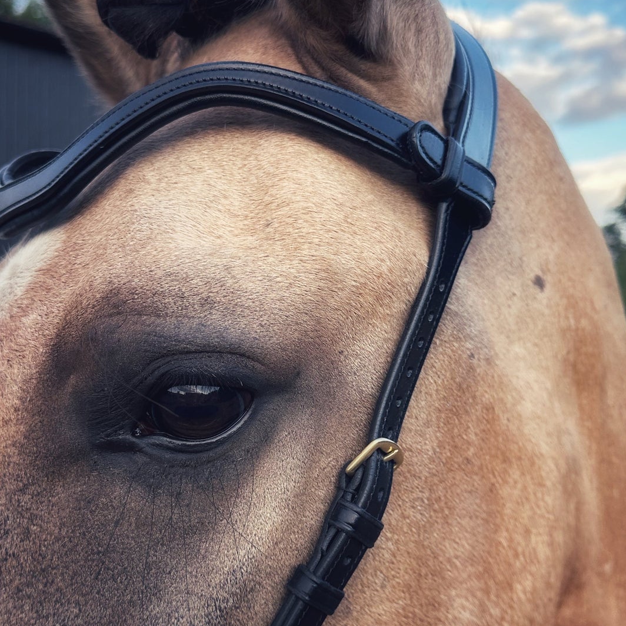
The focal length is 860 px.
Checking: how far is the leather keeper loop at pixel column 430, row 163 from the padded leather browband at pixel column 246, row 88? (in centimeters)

approximately 7.4 centimeters

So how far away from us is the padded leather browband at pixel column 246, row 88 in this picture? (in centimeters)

approximately 31.7 centimeters

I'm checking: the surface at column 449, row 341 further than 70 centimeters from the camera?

no

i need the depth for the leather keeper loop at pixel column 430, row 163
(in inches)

approximately 12.6 inches

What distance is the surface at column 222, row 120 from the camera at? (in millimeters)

approximately 323 millimeters

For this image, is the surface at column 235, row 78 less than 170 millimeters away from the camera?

no

